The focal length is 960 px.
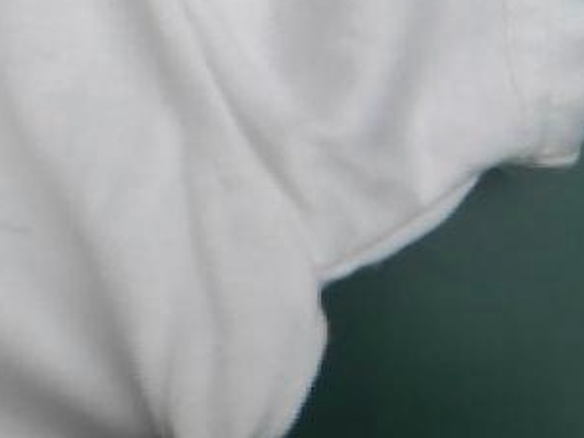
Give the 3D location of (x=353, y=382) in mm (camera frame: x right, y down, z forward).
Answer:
(12, 31, 185)

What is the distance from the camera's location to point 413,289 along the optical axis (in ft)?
0.609

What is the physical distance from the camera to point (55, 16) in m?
0.154

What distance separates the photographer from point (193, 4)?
15.8 cm

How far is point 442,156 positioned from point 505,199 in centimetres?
2.7

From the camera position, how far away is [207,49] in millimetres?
156

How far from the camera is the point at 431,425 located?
0.608ft

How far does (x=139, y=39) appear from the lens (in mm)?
155

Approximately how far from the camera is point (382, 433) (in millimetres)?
185

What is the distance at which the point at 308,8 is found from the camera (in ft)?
0.531

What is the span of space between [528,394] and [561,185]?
0.039m

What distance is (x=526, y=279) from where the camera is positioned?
7.32 inches

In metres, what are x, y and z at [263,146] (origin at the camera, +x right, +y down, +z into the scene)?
(-0.005, -0.011, 0.155)

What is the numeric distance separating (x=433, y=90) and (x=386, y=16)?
0.047 ft

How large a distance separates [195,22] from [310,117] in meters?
0.024

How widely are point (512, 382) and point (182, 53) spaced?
8.8 centimetres

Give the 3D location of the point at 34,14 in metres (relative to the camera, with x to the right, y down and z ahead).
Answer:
(-0.041, -0.033, 0.154)
